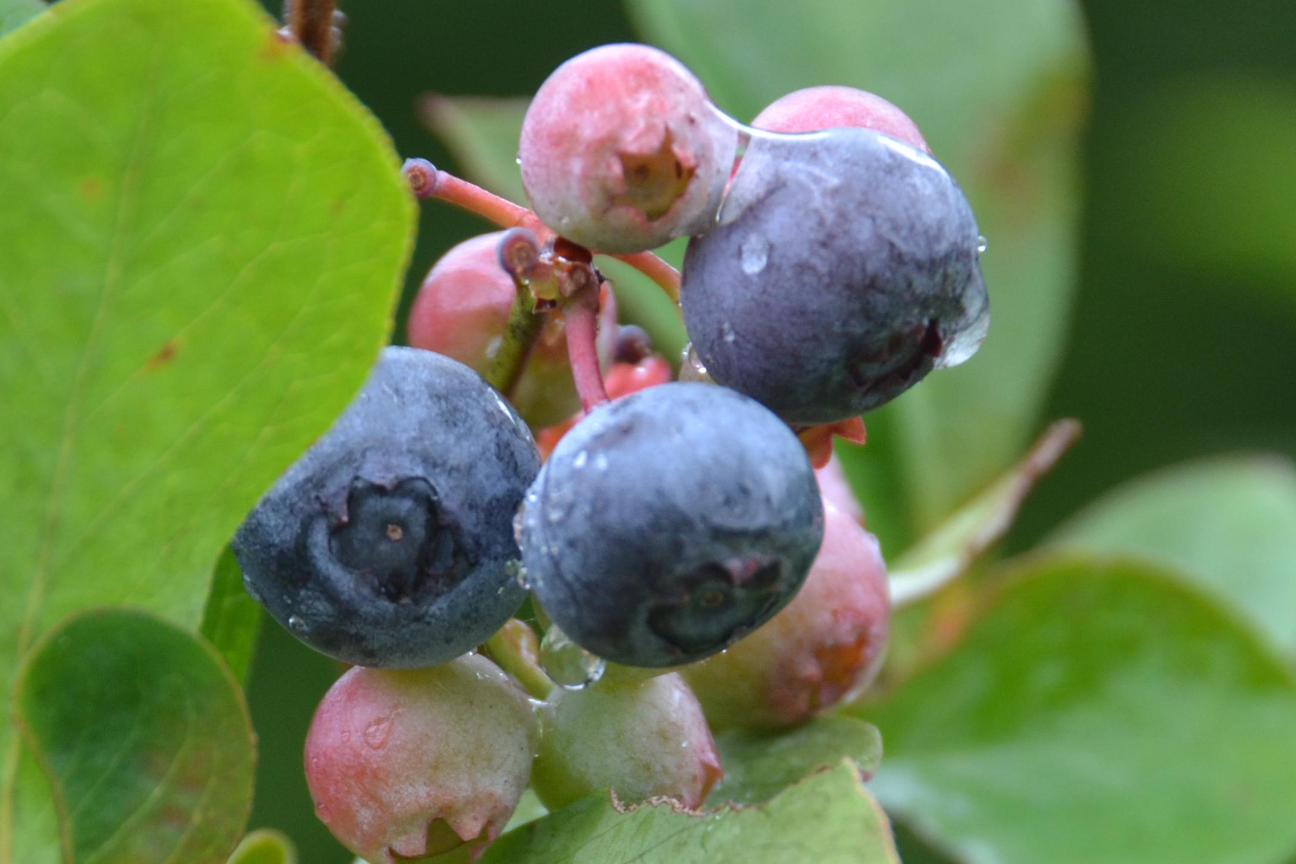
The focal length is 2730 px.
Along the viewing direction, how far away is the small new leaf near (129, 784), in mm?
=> ~110 mm
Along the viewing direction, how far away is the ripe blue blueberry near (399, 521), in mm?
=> ~110 mm
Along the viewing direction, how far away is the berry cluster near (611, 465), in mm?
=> ~107 mm
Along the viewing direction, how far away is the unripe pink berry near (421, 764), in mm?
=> ~115 mm
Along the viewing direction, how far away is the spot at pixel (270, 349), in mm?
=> ~107 mm
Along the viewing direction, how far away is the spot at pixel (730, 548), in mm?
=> ~108 mm
